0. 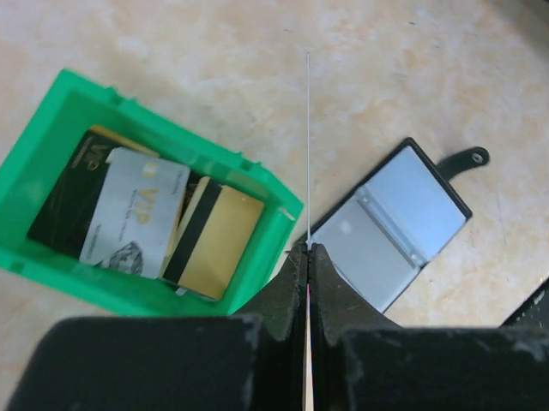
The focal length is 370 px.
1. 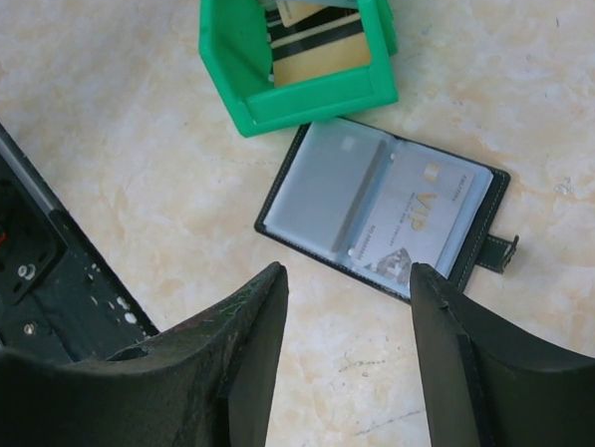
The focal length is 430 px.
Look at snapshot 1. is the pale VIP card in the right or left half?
right

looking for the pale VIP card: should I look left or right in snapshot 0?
left

